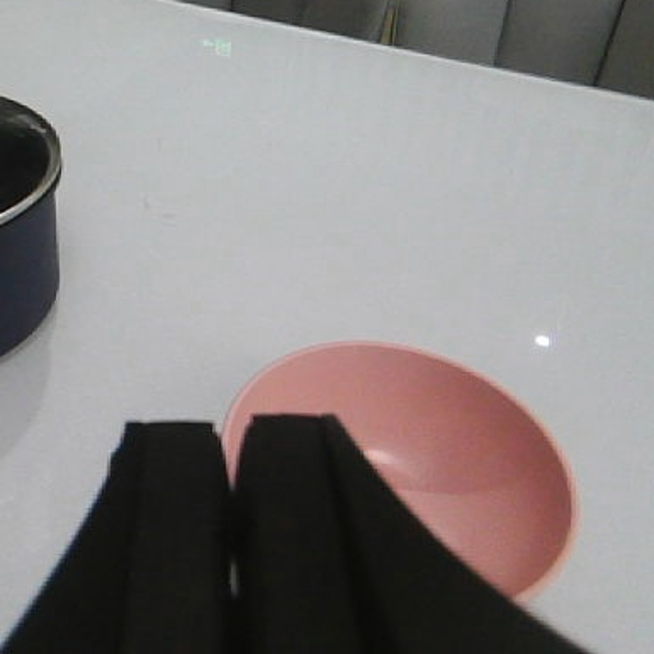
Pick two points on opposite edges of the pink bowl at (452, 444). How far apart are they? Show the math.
Real span ≈ 13.2 cm
Edges: (253, 381), (573, 518)
Apparent span = √((573 - 253)² + (518 - 381)²) = 348 px
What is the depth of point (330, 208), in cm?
58.9
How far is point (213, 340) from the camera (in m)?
0.46
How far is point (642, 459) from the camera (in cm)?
41.0
